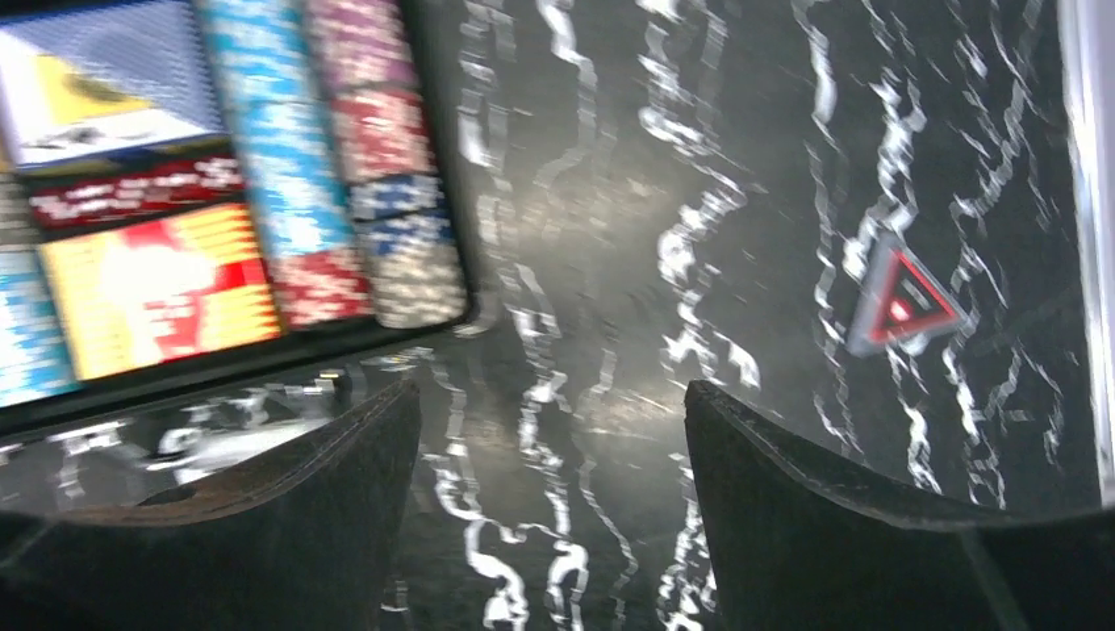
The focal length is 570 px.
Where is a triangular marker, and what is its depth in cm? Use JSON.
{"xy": [907, 308], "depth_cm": 33.2}
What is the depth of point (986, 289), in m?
0.335
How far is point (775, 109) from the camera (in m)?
0.317
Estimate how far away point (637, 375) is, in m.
0.322
